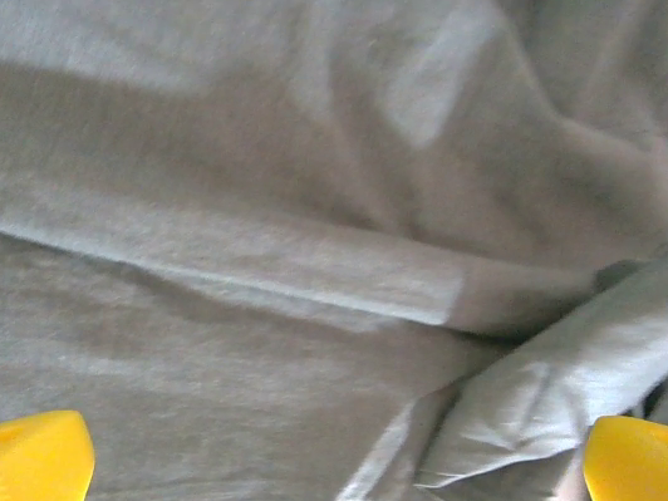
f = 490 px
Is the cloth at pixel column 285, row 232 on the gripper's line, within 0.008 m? no
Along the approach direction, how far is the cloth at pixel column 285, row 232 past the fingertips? Around 9.5 cm to go.
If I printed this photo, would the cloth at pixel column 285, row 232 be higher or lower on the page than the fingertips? The cloth at pixel column 285, row 232 is higher in the photo.
